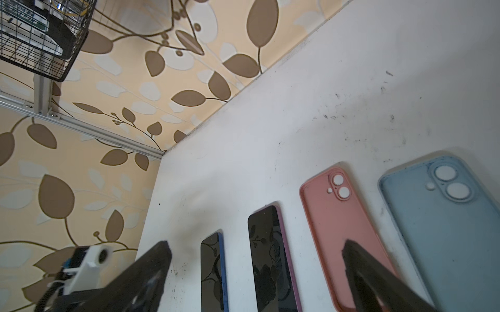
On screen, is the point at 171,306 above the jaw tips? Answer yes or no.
no
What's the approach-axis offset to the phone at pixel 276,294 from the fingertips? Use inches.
around 3.0 inches
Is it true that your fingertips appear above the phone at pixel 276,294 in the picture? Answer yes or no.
yes
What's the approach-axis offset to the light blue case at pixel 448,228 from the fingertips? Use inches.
around 2.1 inches
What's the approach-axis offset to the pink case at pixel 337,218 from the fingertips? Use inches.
around 4.2 inches
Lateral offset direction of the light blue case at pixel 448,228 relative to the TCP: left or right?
right
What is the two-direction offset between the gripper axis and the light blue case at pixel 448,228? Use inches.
7.1 inches to the right and 1.7 inches down
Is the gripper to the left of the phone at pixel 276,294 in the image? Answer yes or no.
yes
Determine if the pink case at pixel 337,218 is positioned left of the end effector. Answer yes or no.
no
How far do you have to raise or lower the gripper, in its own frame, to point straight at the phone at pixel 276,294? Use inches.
7.4 inches down
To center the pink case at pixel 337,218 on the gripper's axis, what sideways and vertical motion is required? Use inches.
4.2 inches to the right and 3.3 inches down
